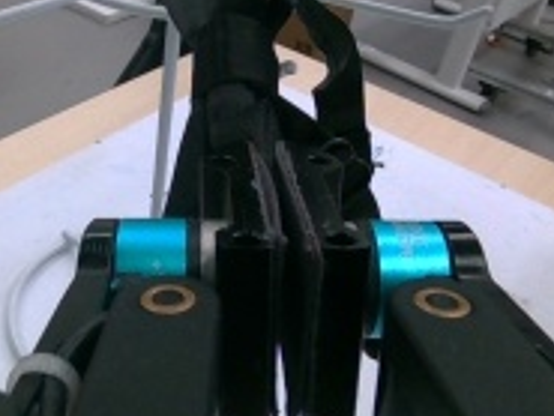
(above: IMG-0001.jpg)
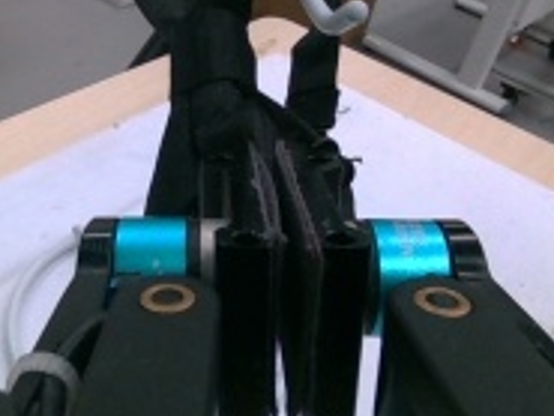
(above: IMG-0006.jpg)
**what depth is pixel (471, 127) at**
569 millimeters

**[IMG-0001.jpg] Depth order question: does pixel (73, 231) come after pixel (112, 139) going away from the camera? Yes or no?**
No

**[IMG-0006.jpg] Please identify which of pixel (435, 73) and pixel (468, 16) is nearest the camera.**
Pixel (435, 73)

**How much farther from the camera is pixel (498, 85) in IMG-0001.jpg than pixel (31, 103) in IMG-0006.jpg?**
664 millimeters

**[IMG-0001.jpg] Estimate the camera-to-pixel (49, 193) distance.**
423 millimeters

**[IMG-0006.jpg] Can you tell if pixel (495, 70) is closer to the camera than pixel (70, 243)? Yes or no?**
No

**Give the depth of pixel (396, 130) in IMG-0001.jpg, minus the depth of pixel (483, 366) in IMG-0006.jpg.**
544 millimeters

